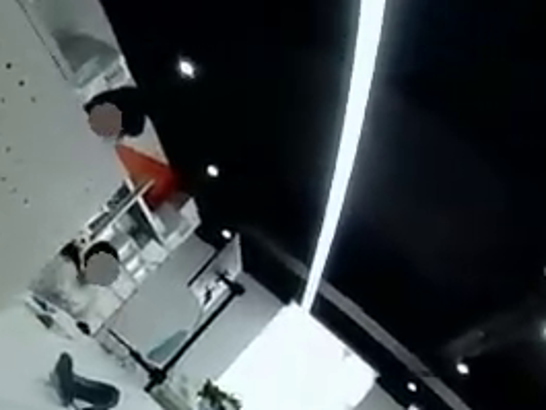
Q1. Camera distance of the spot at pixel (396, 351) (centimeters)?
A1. 520.6 centimeters

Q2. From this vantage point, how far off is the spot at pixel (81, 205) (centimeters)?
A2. 52.5 centimeters

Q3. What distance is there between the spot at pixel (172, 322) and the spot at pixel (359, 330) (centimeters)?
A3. 252.1 centimeters

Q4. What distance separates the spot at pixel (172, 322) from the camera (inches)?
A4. 205.3 inches

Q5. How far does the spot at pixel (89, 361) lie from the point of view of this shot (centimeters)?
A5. 139.0 centimeters

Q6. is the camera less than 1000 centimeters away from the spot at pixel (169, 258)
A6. Yes

